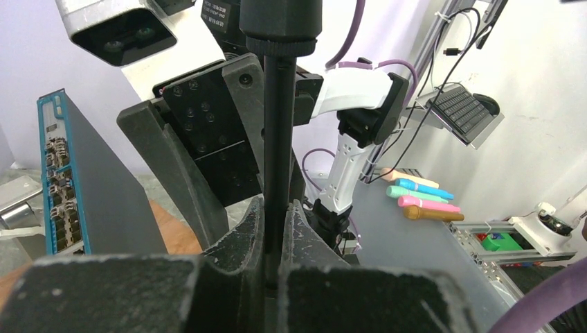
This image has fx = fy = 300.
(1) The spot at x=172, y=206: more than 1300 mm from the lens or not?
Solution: no
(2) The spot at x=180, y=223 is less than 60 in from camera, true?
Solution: yes
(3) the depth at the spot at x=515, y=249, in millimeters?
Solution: approximately 945 mm
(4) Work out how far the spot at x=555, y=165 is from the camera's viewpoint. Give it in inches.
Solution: approximately 62.6 in
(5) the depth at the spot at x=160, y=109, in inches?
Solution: approximately 6.9 in
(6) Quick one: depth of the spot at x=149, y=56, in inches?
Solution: approximately 7.0 in
